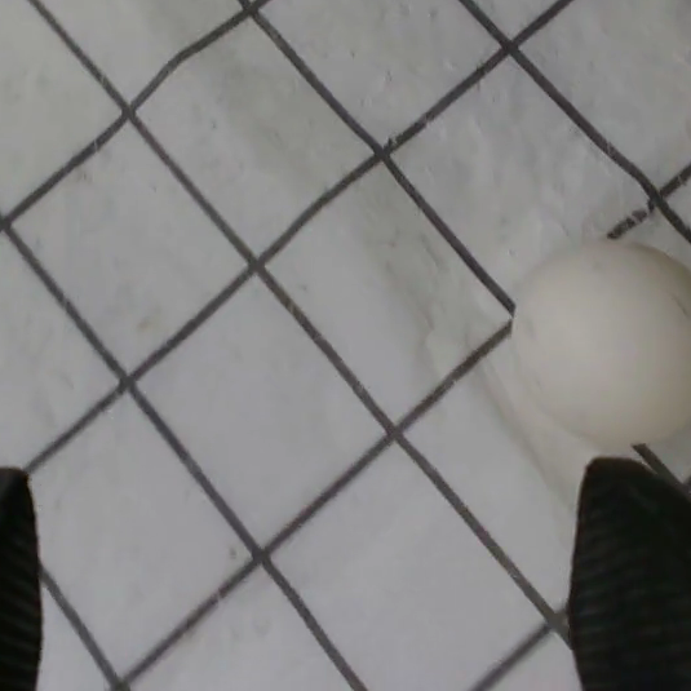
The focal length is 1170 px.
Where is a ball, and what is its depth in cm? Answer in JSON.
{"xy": [615, 333], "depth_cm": 22.5}
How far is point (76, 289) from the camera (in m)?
0.274
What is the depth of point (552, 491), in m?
0.255
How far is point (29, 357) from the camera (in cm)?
27.2
